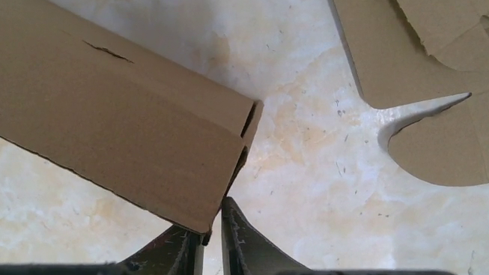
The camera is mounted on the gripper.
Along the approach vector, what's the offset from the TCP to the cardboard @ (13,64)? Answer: 3.2 cm
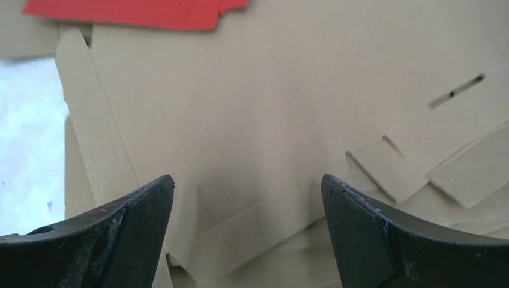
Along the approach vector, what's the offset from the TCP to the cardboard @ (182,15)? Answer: 15.4 cm
